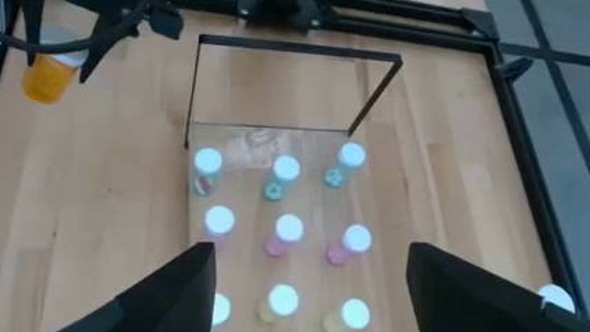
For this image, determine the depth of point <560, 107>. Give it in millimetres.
2129

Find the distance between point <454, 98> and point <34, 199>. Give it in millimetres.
607

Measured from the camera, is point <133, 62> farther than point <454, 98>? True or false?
False

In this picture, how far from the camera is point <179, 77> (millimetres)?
598

